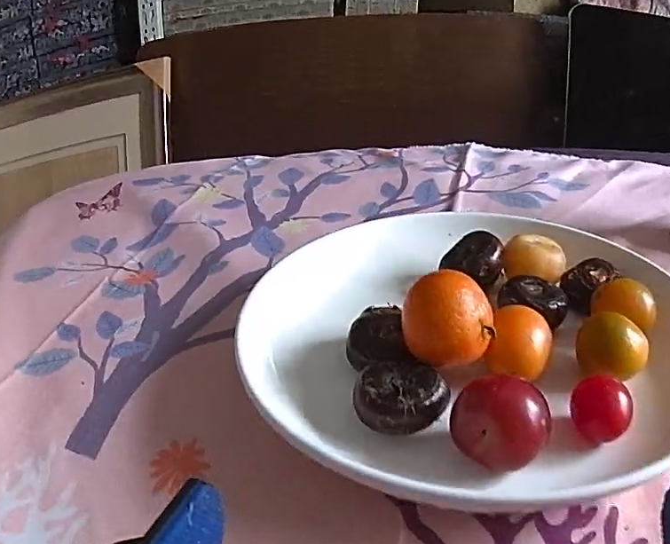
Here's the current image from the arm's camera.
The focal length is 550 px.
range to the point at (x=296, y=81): 112.9 centimeters.
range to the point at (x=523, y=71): 107.7 centimeters.
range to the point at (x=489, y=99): 110.7 centimeters.
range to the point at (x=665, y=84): 97.2 centimeters.
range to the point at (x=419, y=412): 22.0 centimeters.
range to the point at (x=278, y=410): 21.7 centimeters.
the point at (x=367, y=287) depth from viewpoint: 34.2 centimeters.
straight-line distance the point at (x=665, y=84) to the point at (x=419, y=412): 110.6 centimeters.
